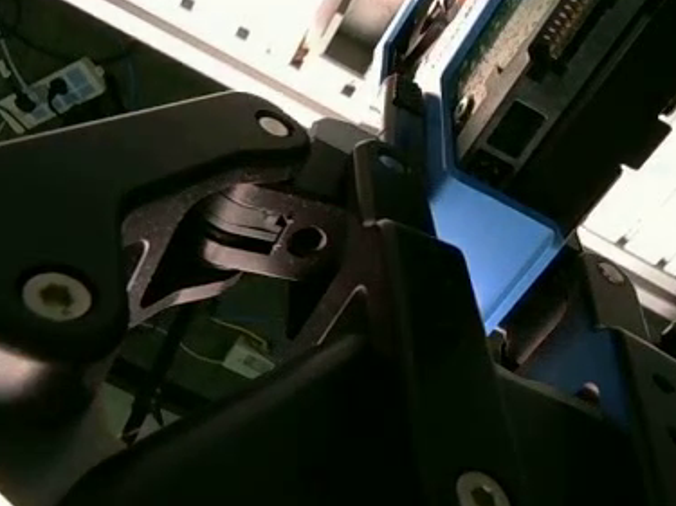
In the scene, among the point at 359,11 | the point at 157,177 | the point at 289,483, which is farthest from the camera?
the point at 359,11

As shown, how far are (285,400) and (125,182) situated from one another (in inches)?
1.30

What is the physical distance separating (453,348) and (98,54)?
57.93 inches

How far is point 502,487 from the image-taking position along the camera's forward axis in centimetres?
7.0

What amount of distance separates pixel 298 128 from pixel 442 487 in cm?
6.4

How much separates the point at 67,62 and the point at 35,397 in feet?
4.92

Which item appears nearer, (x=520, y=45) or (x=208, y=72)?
(x=520, y=45)

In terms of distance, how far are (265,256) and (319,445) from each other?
0.04 meters

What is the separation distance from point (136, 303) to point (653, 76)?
85mm

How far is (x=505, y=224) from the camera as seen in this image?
124mm

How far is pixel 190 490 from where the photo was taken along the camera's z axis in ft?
0.21

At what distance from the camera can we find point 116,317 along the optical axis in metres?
0.07

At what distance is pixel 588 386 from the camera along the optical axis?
0.10 metres

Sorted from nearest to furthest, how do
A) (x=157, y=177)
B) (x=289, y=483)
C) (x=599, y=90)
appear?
(x=289, y=483), (x=157, y=177), (x=599, y=90)

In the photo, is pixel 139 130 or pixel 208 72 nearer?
pixel 139 130

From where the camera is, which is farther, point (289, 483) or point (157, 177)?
point (157, 177)

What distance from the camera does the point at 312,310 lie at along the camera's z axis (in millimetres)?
115

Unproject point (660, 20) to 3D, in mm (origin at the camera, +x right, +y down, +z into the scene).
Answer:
(50, -36, 104)

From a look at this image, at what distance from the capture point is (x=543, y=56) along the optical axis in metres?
0.12

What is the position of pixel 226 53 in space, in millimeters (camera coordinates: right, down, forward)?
(-75, -137, 487)

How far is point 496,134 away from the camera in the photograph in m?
0.12

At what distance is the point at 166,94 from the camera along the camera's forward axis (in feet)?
4.73

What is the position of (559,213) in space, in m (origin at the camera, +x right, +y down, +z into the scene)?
(0.040, -0.007, 0.125)
